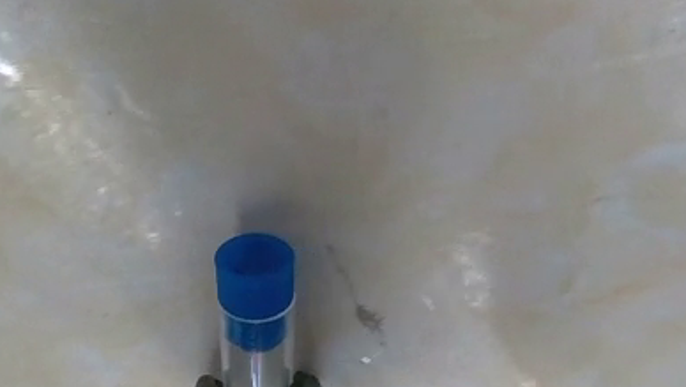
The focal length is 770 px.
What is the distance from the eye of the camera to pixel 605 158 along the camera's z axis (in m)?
0.119

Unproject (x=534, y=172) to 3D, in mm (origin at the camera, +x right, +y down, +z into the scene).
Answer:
(29, -3, 120)

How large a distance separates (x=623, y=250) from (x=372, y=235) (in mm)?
41

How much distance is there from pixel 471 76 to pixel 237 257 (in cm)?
4.5

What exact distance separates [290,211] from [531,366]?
0.056m

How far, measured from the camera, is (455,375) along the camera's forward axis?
0.145 m

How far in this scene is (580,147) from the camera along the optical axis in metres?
0.118

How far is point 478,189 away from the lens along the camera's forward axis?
4.79 inches

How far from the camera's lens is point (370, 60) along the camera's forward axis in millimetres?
110

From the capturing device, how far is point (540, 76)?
0.365ft

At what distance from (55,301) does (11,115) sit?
0.124 ft

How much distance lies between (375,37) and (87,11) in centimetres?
3.9

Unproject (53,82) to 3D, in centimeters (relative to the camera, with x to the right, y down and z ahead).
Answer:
(-4.2, -1.6, 11.1)

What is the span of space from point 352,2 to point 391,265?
4.6cm

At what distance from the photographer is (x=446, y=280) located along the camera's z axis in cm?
13.2

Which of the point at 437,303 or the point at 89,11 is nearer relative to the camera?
the point at 89,11

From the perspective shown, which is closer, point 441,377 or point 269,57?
point 269,57

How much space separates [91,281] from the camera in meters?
0.133

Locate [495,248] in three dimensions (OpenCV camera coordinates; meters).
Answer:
(0.025, 0.009, 0.128)

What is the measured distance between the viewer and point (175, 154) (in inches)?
4.65

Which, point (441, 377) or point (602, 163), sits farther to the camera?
point (441, 377)
